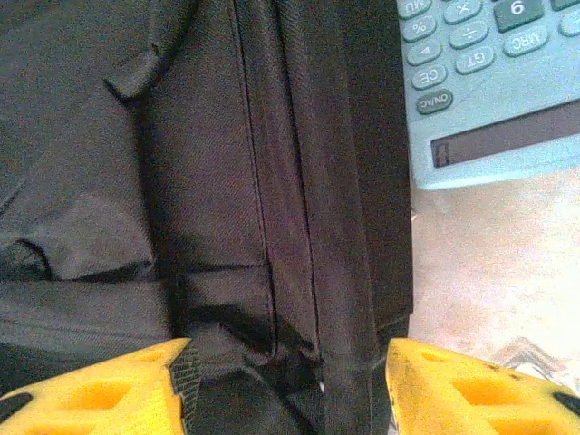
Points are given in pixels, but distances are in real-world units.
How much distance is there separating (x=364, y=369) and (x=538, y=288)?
0.417ft

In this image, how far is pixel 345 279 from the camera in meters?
0.118

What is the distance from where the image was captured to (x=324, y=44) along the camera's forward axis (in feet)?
0.394

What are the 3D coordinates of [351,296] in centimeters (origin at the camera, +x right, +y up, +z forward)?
(2.0, -2.5, 11.8)

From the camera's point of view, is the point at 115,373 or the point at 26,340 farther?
the point at 26,340

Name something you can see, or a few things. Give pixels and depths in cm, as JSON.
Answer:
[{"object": "pale blue calculator", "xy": [489, 82], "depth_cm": 16.7}]

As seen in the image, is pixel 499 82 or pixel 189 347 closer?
pixel 189 347

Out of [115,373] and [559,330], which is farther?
[559,330]

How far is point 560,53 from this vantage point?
155mm

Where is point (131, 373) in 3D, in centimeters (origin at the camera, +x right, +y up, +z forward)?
(-3.2, -3.1, 7.2)

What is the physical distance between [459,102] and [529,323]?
123mm

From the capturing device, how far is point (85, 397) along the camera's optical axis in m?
0.069

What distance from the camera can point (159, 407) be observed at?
0.228ft

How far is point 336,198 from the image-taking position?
0.118 meters

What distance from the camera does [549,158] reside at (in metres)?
0.145

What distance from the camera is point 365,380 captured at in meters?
0.118

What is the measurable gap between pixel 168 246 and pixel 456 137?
14.7cm

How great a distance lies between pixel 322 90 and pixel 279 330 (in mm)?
102
